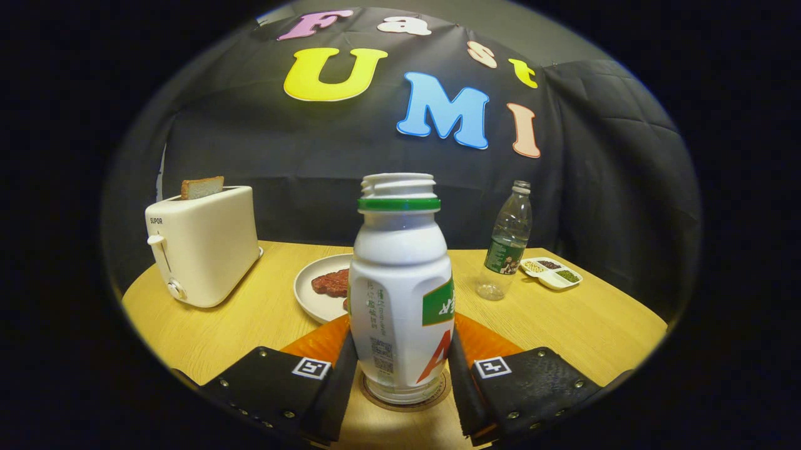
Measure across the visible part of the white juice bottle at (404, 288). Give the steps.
True span ≈ 4.9 cm
Edges: (349, 288), (454, 288)
Apparent span = 454 − 349 = 105 px
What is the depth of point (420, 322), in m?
0.08
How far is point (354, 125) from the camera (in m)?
0.47
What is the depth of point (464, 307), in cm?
29.4
